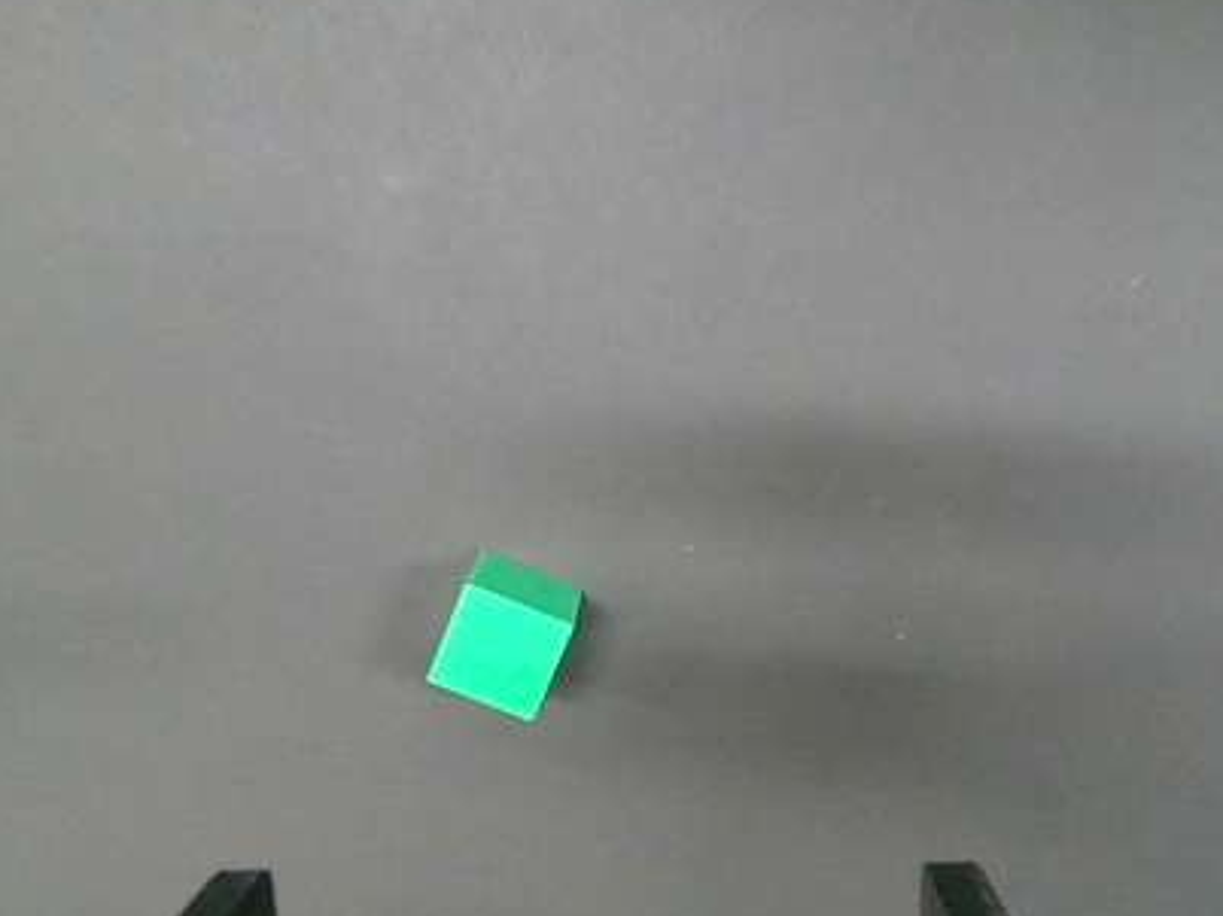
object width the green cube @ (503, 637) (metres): 0.037
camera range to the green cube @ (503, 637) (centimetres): 35.7
